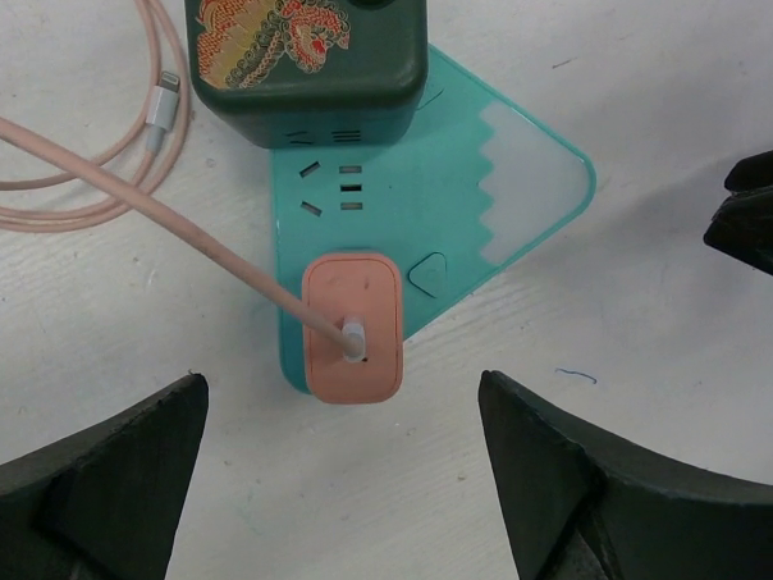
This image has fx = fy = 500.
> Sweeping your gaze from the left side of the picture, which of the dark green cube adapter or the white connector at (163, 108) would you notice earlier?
the white connector
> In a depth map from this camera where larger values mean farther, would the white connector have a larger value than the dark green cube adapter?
yes
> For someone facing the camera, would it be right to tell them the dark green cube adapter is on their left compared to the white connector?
yes
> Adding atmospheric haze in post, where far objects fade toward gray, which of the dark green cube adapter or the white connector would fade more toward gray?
the white connector
